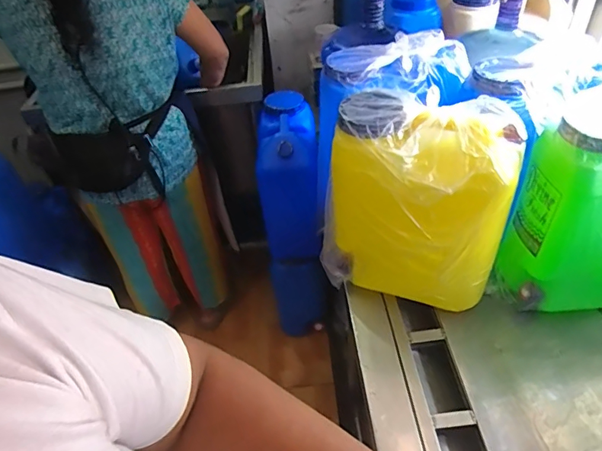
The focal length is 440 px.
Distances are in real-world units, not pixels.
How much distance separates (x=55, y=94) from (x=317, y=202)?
72.6 centimetres

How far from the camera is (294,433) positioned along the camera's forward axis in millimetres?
364

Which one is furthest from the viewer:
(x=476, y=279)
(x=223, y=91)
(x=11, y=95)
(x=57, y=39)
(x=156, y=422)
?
(x=11, y=95)

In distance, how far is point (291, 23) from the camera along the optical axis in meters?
1.80

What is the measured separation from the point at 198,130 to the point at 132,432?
1.32 m

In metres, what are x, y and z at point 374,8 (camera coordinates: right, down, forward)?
(0.192, -0.569, 1.165)

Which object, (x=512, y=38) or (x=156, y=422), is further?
(x=512, y=38)

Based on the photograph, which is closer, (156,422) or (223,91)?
(156,422)

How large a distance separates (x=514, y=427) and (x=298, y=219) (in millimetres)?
765

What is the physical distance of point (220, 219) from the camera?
72.16 inches

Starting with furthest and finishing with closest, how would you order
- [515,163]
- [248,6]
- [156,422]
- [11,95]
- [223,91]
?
[11,95]
[248,6]
[223,91]
[515,163]
[156,422]

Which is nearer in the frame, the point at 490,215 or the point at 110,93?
the point at 490,215

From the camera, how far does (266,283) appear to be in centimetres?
192.4

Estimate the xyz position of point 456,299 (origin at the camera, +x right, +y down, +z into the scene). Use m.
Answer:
(0.333, 0.158, 0.953)

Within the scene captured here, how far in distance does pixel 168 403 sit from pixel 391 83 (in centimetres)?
82.4

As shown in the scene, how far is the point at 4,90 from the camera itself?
228.1 centimetres

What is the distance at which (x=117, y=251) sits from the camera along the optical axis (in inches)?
59.59

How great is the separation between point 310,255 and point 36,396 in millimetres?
1214

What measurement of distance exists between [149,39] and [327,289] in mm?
896

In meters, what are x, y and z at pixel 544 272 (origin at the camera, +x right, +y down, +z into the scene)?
(0.483, 0.094, 0.883)

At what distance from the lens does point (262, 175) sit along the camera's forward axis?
1272 mm

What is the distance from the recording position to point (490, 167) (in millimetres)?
732

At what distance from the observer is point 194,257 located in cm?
157.7
